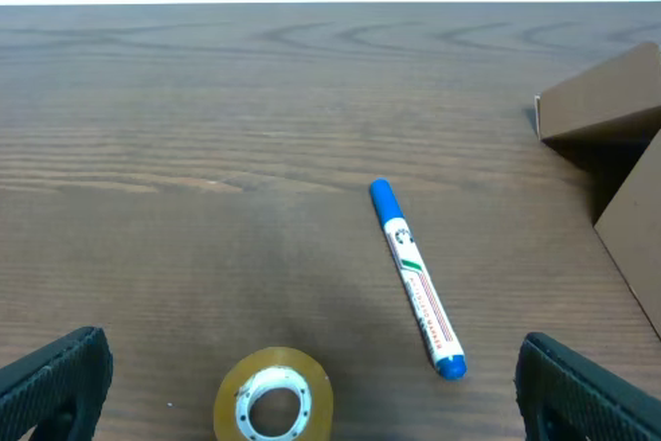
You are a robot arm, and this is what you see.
**Move the end effector until it points at the tape roll — how far in each direction, sideways and vertical? Answer in cm.**
It needs 1.5 cm left and 9.7 cm down.

**In a straight line, how far is the marker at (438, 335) from the fingertips? Answer in cm.**
It measures 15.7 cm.

**how far in front of the tool tip is the tape roll, along the approach
Answer in cm.**
Still 8.7 cm.

